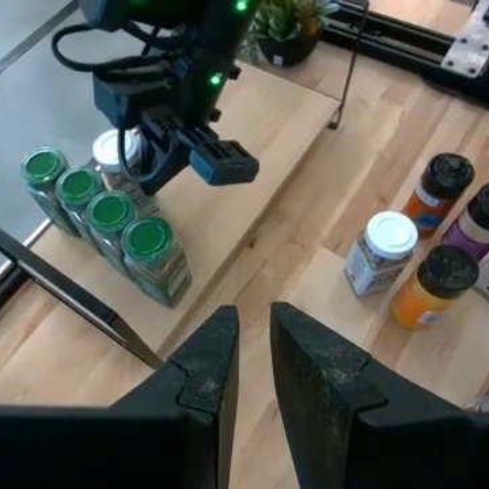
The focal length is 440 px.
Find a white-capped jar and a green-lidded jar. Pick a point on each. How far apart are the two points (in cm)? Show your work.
White-capped jar: pixel (382, 251), depth ≈ 40.1 cm
Green-lidded jar: pixel (155, 258), depth ≈ 36.3 cm
Offset in the image plane ≈ 20.3 cm
Depth offset = 40.1 - 36.3 = 3.8 cm
Distance = √(offset in the image plane² + depth offset²) = √(20.3² + 3.8²) = 20.7 cm
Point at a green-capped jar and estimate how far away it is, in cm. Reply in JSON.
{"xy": [110, 208], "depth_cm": 38.6}
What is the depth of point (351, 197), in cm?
55.1
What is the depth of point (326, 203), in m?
0.549
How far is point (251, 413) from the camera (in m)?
0.440
